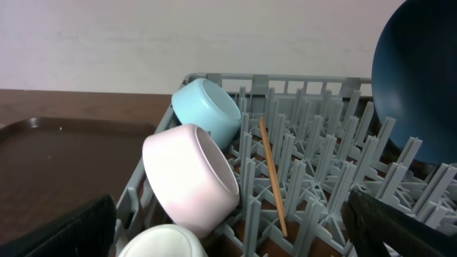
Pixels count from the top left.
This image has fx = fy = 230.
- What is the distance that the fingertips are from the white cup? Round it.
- 9 cm.
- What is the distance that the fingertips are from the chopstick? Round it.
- 23 cm.
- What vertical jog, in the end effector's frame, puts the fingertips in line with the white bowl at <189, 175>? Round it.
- Down 5 cm.
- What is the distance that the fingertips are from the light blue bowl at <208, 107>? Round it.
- 23 cm.
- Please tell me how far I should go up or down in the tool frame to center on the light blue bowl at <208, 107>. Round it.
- Down 4 cm.
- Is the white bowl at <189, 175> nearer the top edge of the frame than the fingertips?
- Yes.
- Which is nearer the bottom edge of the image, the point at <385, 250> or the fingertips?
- The point at <385, 250>.
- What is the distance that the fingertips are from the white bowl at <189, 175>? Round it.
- 11 cm.
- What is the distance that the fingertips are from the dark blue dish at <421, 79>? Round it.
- 36 cm.
